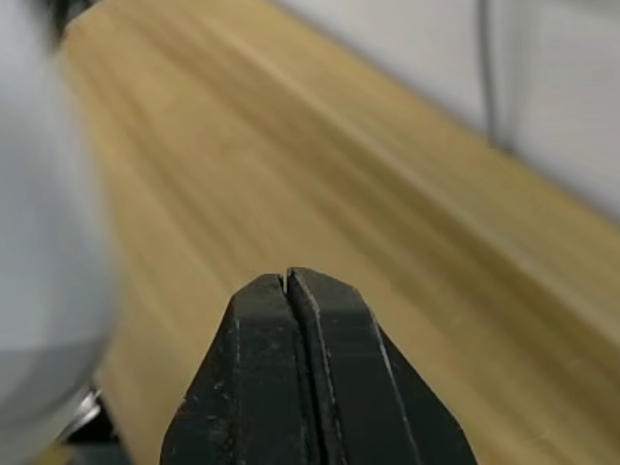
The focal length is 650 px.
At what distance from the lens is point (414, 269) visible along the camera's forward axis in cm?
39.2

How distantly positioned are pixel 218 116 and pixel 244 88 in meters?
0.04

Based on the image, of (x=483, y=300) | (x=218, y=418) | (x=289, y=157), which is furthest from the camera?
(x=289, y=157)

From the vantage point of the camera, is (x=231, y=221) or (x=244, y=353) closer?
(x=244, y=353)

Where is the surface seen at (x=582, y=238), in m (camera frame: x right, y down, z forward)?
(0.153, 0.003, 0.383)

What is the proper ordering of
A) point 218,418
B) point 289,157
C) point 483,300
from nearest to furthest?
point 218,418 < point 483,300 < point 289,157

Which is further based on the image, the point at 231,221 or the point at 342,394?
the point at 231,221

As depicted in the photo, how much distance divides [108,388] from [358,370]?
360 millimetres

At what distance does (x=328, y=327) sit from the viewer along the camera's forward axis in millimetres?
76

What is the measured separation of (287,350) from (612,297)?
0.33 meters

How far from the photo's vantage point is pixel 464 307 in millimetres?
371

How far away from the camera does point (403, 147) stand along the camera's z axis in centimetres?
45.0

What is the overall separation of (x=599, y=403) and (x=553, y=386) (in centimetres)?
2.1

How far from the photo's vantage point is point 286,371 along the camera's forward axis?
7.0cm

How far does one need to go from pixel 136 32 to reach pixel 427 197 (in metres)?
0.37

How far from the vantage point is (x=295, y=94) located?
0.51 metres

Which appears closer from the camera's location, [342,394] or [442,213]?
[342,394]

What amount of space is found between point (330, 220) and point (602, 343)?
17.1 cm

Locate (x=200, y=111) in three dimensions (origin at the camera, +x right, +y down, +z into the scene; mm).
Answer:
(-92, -100, 528)

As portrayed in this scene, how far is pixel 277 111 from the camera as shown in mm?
504

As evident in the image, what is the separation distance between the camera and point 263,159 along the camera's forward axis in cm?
47.7

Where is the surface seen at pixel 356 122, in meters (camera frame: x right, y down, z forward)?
(0.033, -0.079, 0.475)

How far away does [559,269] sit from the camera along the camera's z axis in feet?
1.23
